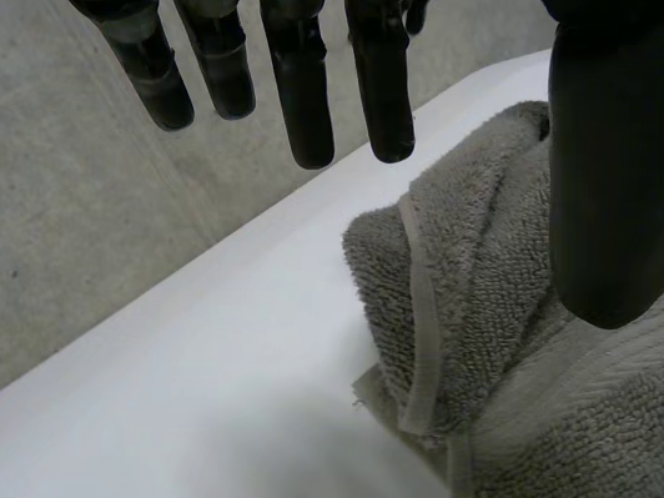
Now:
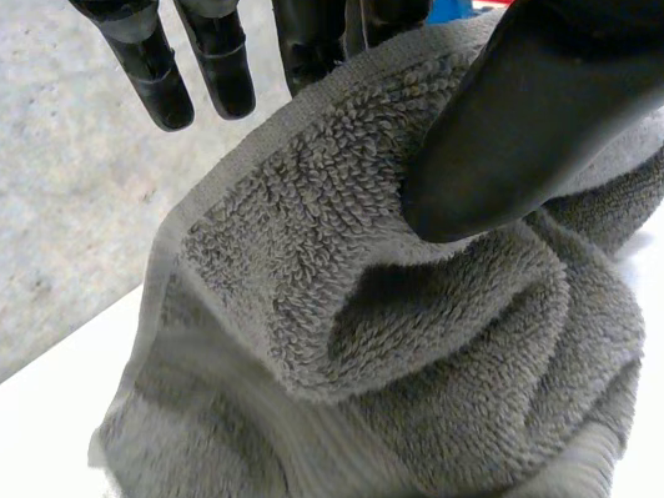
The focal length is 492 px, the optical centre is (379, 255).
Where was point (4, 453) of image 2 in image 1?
[313, 237]
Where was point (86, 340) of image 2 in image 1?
[340, 175]
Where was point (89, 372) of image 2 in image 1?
[357, 193]
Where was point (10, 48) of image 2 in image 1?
out of view
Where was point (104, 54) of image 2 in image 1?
out of view
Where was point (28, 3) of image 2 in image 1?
out of view
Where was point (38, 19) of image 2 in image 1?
out of view
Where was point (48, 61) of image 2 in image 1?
out of view
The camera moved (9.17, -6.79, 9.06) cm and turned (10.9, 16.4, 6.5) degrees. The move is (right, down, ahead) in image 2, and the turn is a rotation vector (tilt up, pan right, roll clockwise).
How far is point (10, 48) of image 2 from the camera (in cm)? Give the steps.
Same point in image 1: out of view, so can't triangulate
Estimated depth ~ 63.3 cm
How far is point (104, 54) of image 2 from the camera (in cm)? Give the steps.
Same point in image 1: out of view, so can't triangulate
Estimated depth ~ 73.6 cm
